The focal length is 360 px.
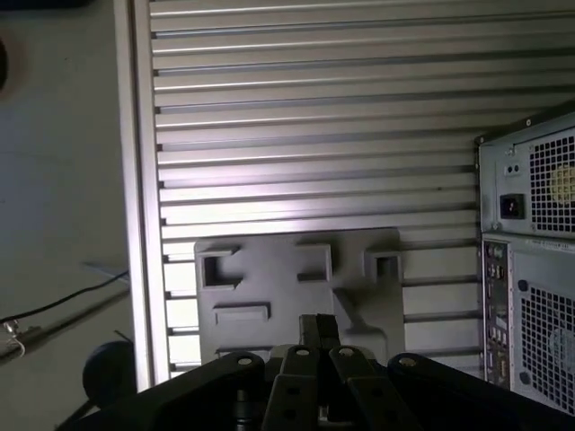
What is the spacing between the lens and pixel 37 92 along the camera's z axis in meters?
1.17

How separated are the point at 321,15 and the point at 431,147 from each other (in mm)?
181

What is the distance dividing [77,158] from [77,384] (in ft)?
2.53

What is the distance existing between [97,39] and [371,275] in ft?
4.17

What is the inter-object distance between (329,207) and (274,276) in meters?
0.09

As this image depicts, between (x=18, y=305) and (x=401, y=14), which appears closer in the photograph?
(x=401, y=14)

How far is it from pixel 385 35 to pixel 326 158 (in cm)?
14.3

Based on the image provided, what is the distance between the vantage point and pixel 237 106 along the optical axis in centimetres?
37.6

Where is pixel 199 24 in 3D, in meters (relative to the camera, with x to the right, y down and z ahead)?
(-0.093, -0.206, 0.373)

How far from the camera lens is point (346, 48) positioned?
0.37m

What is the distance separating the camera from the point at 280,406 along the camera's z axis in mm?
83

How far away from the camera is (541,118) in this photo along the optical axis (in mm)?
275

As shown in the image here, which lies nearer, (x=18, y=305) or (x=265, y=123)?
(x=265, y=123)

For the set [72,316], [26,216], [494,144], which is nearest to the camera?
[494,144]

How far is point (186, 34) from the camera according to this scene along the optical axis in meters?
0.37

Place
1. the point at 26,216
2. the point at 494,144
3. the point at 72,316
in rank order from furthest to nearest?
1. the point at 26,216
2. the point at 72,316
3. the point at 494,144

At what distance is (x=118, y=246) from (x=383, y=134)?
1068mm

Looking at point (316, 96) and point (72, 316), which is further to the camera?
point (72, 316)

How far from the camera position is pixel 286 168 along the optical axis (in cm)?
37.7

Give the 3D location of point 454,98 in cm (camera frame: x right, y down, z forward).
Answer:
(17.6, -12.8, 37.3)

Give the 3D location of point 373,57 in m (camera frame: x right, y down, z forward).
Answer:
(0.090, -0.170, 0.372)

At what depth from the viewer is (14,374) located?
1.20m

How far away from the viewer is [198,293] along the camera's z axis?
0.37 m
